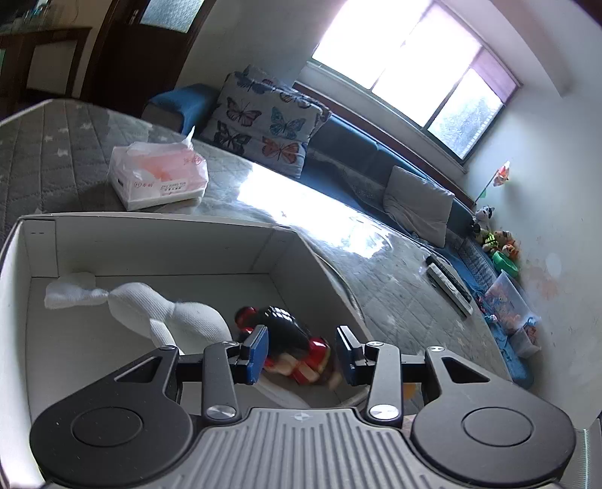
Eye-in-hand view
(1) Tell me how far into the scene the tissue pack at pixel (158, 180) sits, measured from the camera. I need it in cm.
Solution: roughly 29.0 cm
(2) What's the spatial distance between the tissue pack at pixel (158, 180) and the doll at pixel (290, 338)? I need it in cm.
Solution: roughly 23.9 cm
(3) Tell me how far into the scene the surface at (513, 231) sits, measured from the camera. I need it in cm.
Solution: roughly 191.1 cm
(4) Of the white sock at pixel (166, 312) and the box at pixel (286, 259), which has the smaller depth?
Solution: the white sock
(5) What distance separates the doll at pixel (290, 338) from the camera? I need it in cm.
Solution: roughly 21.2 cm
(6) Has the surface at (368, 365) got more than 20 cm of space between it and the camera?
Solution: no
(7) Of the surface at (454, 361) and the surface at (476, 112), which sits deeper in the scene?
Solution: the surface at (476, 112)
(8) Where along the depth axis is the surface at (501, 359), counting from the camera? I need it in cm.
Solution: roughly 52.0 cm
